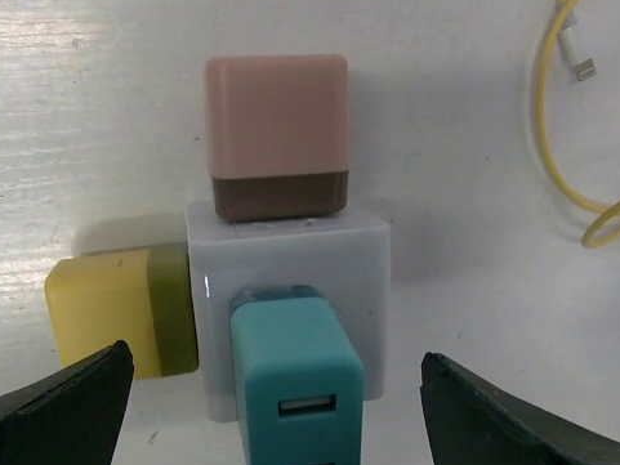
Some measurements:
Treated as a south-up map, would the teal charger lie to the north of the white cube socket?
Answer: yes
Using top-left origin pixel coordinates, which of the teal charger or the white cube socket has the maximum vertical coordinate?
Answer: the teal charger
